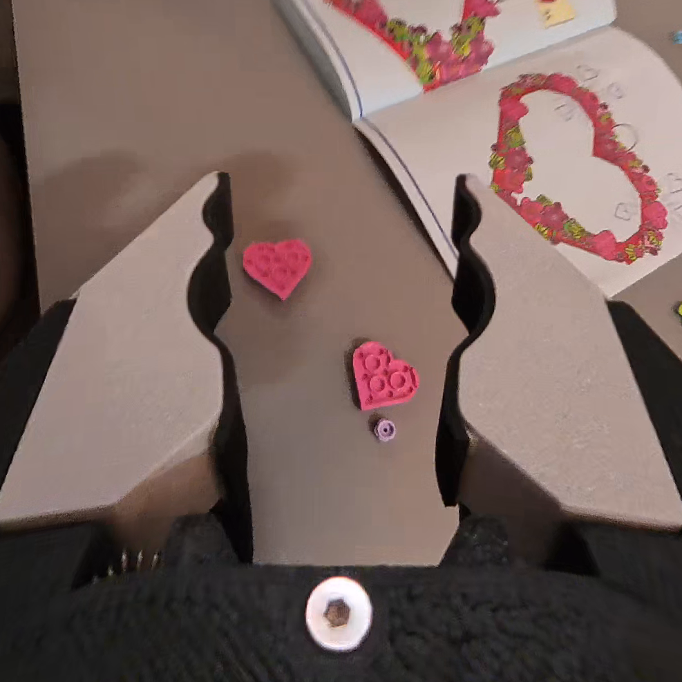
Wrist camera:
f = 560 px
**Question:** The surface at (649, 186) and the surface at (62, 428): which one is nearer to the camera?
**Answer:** the surface at (62, 428)

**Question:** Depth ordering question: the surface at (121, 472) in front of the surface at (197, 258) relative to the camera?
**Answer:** yes

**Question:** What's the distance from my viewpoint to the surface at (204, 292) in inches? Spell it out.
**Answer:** four inches

